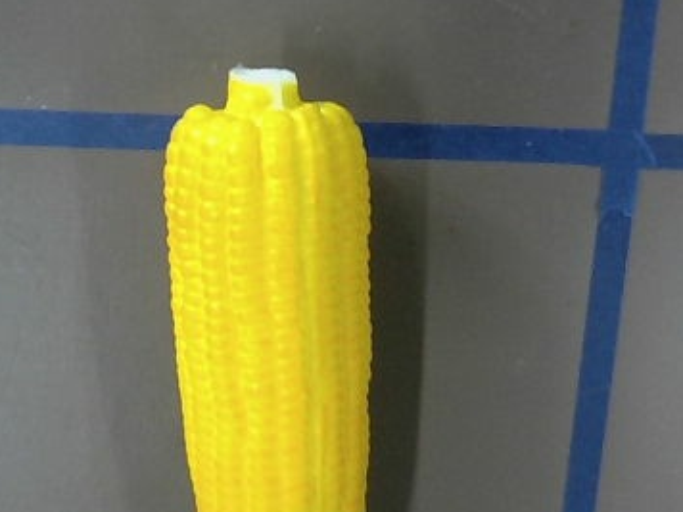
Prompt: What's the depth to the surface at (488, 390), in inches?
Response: Roughly 10.5 in from the viewpoint.

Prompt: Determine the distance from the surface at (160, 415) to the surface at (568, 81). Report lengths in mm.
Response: Best guess: 149 mm.

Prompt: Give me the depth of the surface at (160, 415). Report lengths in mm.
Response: Approximately 261 mm.

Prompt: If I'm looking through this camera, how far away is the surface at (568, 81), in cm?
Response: Its depth is about 24.7 cm.

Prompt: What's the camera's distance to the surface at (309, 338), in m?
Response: About 0.212 m from the camera.

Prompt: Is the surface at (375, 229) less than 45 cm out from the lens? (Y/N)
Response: Y

